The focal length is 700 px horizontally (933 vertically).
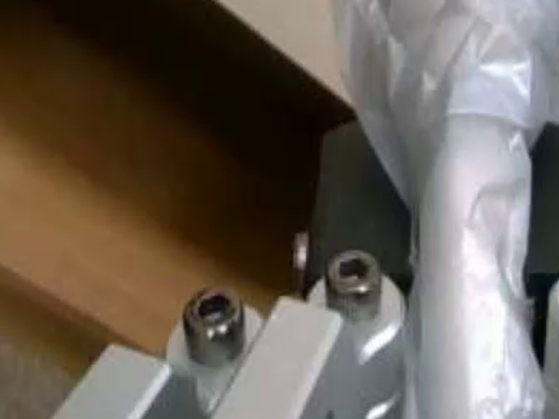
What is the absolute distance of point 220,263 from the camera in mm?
575

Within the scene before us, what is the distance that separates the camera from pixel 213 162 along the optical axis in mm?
626

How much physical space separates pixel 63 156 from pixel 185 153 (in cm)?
10.6

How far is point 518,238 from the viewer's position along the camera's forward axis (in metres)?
0.100

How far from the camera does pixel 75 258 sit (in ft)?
1.674

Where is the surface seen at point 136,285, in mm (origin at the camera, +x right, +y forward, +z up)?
(-100, 526, -39)

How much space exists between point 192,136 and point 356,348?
0.544 metres

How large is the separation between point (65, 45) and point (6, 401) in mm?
219

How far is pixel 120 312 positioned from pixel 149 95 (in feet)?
0.570

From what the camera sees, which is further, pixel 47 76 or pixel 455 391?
pixel 47 76

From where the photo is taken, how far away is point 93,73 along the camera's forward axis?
60.0 cm

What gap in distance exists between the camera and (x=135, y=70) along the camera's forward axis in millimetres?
629

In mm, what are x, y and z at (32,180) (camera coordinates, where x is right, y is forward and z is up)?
(-172, 520, 17)

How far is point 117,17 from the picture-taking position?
65.0cm

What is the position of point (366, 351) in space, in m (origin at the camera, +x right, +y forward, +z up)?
(0.012, 0.097, -0.014)

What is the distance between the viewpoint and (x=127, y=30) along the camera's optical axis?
0.649 m

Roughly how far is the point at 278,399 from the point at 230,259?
506 millimetres

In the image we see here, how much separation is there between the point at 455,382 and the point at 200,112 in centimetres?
56.9

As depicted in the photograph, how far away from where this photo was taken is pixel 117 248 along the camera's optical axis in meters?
0.532

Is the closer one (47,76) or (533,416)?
(533,416)
